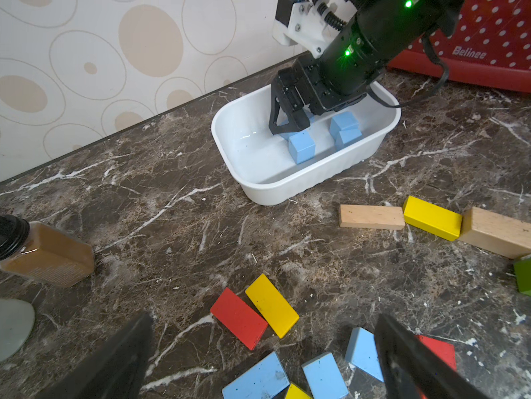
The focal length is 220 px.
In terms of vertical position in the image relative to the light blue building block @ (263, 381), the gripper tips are further up.
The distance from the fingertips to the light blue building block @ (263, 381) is 162mm.
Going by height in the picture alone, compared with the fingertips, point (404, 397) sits lower.
